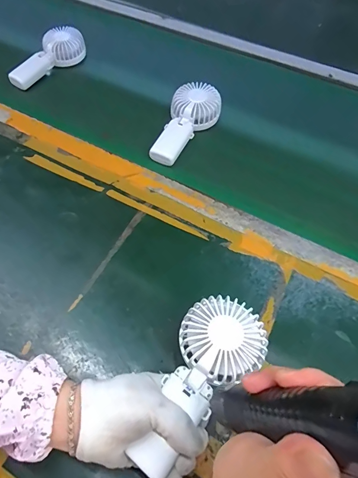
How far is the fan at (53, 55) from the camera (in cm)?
67.1
